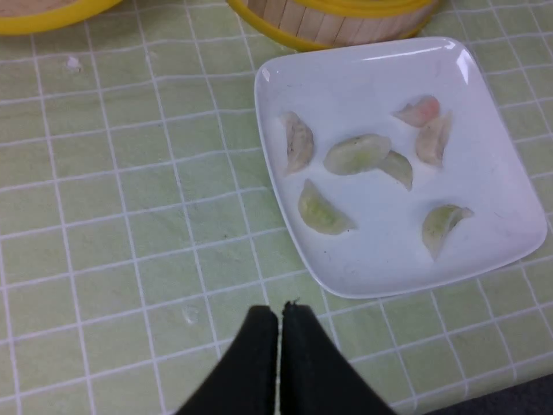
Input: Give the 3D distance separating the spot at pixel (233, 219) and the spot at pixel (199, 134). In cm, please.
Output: The spot at pixel (233, 219) and the spot at pixel (199, 134) sit about 8.4 centimetres from each other.
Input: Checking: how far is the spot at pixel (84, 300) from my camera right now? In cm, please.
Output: From where the picture was taken, the spot at pixel (84, 300) is about 39.3 centimetres away.
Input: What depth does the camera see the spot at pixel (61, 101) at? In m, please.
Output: The spot at pixel (61, 101) is at a depth of 0.446 metres.
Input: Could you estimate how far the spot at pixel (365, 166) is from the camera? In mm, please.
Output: The spot at pixel (365, 166) appears at a camera distance of 474 millimetres.
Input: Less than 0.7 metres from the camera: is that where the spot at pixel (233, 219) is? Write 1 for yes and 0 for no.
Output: 1
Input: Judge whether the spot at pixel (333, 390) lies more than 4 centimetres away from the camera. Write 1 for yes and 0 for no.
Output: 1
